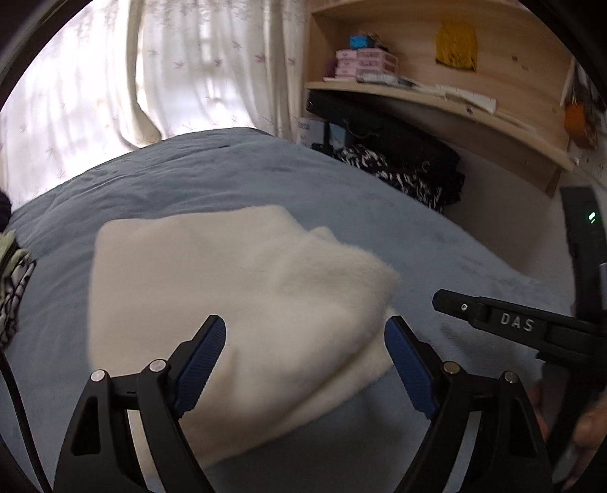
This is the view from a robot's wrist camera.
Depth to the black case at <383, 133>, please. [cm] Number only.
78.9

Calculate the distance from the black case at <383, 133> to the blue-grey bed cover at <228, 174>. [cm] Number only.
62.8

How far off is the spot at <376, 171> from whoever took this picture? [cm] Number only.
80.9

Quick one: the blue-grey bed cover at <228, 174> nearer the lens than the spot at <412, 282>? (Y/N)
N

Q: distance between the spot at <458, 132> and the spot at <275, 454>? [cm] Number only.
113.1

